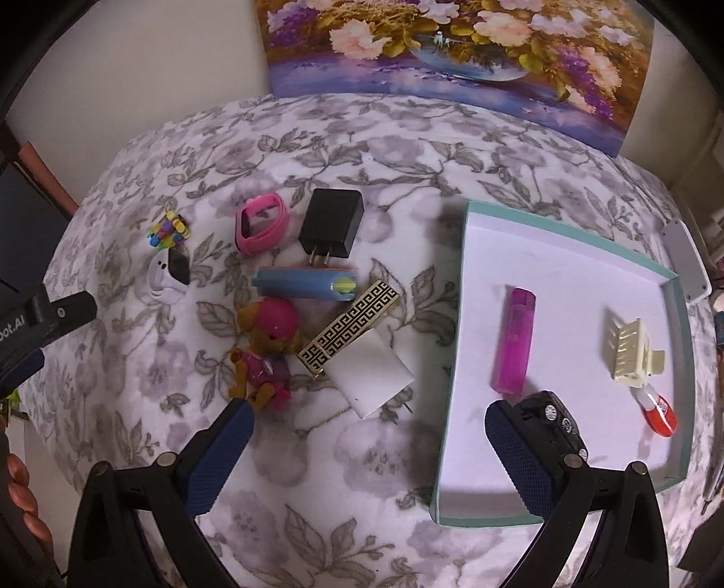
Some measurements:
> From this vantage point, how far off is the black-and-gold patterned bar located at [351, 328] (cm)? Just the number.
18.7
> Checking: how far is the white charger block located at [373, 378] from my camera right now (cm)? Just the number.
16.4
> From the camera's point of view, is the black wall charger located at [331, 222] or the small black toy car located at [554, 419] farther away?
black wall charger
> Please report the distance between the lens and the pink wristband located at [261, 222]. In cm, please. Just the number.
24.5
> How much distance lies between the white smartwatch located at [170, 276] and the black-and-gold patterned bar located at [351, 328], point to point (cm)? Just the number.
17.1
